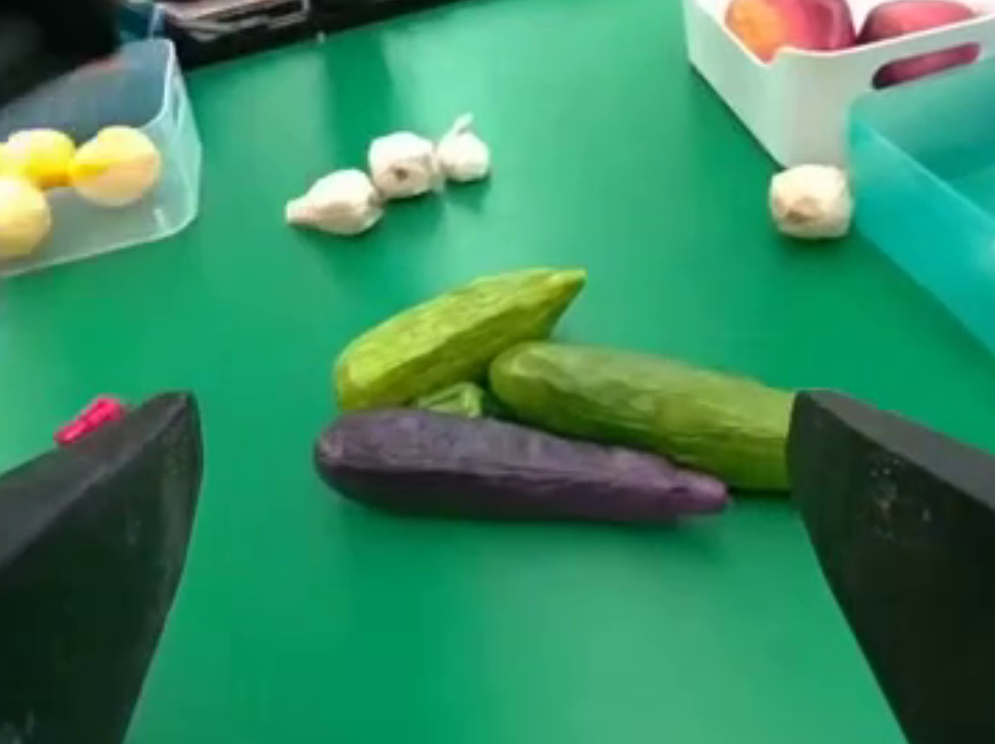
How much length does the purple eggplant have? Answer in m. Leave out the unit. -> 0.166
How far should the jaws open to grab the purple eggplant? Answer in m. Leave out the unit. -> 0.038
What width must the gripper clear to close on the white garlic located at (809, 188)? Answer in m. Leave out the unit. -> 0.040
